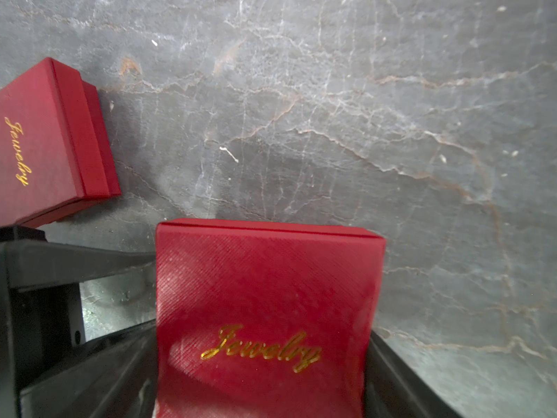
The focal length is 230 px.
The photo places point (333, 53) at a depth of 132 millimeters.
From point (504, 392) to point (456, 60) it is 153 millimeters.
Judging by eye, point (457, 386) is 130 millimeters from the camera.
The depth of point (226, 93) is 145 millimeters.
